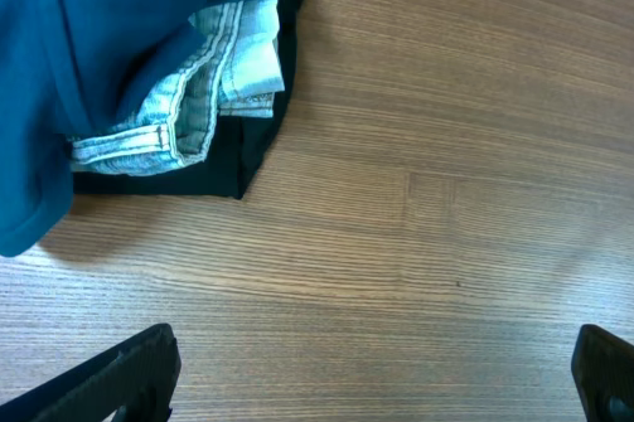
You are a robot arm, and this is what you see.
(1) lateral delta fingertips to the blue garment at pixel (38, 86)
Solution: 0.132 metres left
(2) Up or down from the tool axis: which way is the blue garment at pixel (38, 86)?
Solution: up
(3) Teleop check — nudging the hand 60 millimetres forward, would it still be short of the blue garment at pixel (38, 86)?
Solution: yes
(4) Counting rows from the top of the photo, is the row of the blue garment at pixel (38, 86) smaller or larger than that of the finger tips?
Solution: smaller
